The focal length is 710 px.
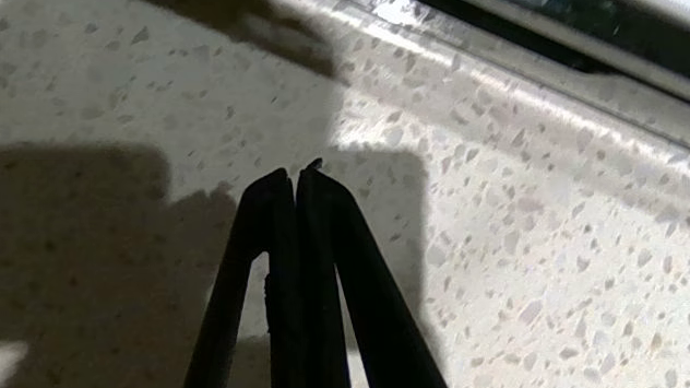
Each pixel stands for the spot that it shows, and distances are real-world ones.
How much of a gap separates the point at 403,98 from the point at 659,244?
0.270ft

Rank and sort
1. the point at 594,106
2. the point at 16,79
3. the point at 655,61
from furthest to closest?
the point at 594,106, the point at 16,79, the point at 655,61

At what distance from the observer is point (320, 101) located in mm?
188

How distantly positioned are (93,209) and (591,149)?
0.13 metres

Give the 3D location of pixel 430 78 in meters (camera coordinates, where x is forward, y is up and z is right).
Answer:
(0.192, 0.030, 0.021)

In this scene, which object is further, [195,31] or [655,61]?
[195,31]

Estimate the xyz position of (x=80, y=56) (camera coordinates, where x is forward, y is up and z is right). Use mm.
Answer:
(176, 36, -68)

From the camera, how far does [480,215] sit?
0.20m

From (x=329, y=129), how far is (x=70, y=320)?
0.287 ft

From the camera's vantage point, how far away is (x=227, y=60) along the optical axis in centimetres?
18.3

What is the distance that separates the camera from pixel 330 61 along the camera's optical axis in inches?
7.37

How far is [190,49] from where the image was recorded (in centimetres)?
18.1

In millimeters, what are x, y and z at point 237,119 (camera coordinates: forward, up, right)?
(185, 19, -29)

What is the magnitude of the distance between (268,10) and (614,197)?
0.346 ft

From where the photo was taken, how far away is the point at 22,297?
18.2cm

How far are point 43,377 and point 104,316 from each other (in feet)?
0.08

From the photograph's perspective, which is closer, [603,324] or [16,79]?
[16,79]

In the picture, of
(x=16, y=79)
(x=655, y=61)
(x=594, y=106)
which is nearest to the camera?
(x=655, y=61)

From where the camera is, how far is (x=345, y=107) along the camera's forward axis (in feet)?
0.62

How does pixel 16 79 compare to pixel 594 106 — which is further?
pixel 594 106

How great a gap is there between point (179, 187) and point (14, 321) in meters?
0.06

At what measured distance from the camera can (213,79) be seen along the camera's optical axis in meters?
0.18

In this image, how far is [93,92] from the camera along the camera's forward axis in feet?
0.58
